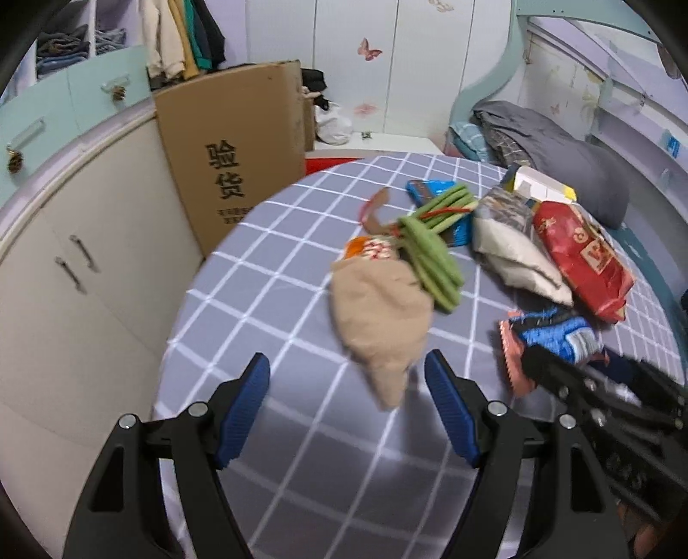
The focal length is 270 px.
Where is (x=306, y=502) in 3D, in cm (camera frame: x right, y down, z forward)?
(-1.8, 9.7, 8.9)

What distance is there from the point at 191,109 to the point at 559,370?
0.93 metres

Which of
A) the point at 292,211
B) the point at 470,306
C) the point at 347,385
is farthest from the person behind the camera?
the point at 292,211

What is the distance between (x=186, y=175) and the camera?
0.74m

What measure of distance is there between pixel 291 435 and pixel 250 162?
833mm

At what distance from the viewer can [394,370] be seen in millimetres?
116

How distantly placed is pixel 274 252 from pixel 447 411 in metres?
0.16

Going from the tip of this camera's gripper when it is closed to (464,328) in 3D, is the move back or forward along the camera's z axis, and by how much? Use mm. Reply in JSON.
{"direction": "forward", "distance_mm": 21}

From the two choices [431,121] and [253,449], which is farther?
[431,121]

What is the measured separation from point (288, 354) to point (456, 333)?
0.10 m

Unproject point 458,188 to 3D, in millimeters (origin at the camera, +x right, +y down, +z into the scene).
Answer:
(87, -76, 181)

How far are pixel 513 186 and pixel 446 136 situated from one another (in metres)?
1.36

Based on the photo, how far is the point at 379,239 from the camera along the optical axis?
0.17m

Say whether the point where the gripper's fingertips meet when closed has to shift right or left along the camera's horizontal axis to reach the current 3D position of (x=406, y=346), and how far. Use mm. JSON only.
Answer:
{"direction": "right", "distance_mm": 29}

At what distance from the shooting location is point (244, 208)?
2.857 ft

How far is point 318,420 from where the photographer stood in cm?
11.6

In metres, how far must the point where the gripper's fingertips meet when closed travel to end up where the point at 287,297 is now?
0.06

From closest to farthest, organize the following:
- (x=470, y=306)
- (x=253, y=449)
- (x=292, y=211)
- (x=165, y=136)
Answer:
(x=253, y=449) → (x=470, y=306) → (x=292, y=211) → (x=165, y=136)

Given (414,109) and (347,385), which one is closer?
(347,385)

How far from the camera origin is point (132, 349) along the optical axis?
58.6cm

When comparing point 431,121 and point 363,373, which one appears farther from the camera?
point 431,121

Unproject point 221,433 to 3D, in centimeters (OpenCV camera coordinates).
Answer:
(-3.7, 4.3, 6.4)

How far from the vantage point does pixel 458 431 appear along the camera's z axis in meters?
0.07

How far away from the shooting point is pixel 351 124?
1150mm

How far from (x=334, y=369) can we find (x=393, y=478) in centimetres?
6.5

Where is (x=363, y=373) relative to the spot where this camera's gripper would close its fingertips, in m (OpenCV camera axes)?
(0.009, 0.010, 0.003)

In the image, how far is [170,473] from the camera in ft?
0.29
